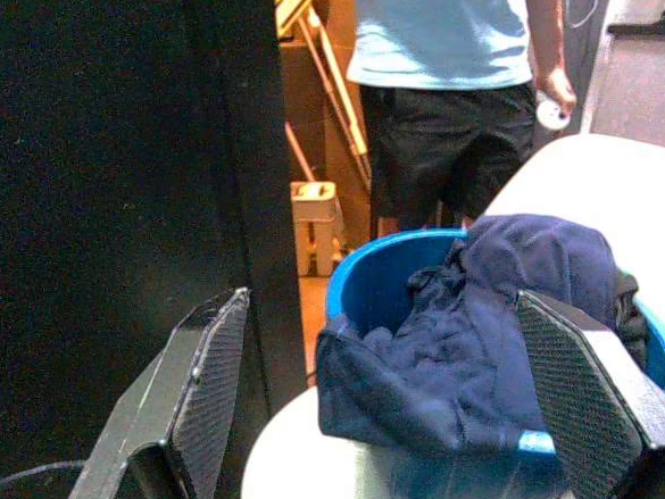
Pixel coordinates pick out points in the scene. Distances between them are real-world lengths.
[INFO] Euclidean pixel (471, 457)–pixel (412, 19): 853mm
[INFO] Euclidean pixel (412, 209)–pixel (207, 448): 1007mm
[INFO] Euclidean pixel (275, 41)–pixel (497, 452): 593mm
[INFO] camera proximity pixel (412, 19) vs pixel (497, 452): Pixel (497, 452)
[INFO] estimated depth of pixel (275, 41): 656mm
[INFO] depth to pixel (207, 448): 81mm
